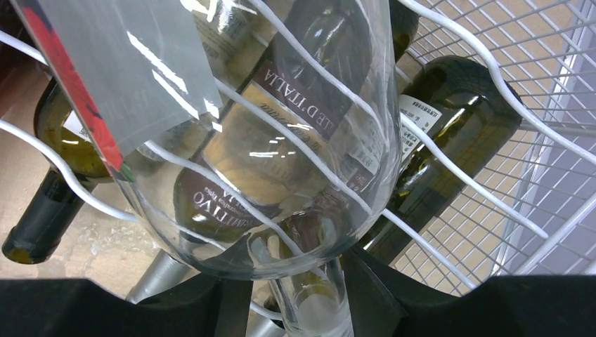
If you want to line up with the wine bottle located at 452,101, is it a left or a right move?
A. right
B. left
A

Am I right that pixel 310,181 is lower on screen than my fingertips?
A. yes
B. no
B

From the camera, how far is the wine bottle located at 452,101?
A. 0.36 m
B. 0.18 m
B

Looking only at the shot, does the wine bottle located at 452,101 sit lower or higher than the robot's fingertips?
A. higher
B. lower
A

